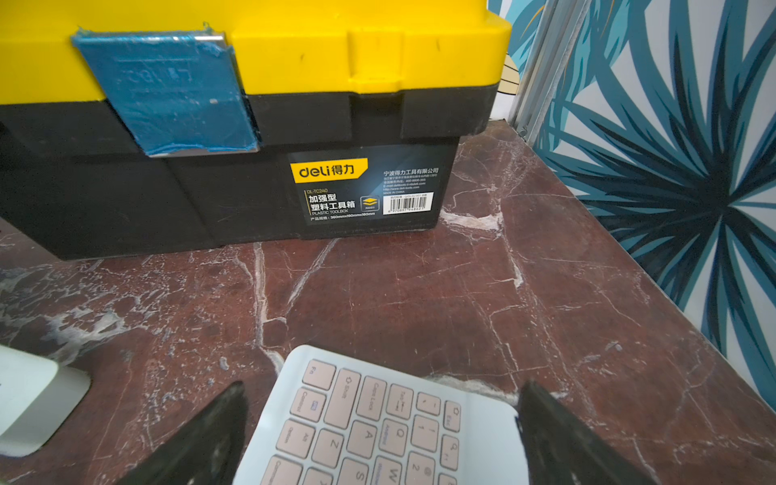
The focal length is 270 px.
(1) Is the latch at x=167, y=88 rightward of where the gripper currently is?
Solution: No
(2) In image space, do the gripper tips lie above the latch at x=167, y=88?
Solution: No.
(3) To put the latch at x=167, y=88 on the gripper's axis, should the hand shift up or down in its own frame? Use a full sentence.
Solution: For pointing at the latch at x=167, y=88, the required vertical shift in the gripper's own frame is up.
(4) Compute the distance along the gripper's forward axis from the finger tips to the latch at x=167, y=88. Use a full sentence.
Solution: Depth-wise, along the approach, the latch at x=167, y=88 lies in front of the fingers by 90 mm.
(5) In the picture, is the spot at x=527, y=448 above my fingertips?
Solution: No.
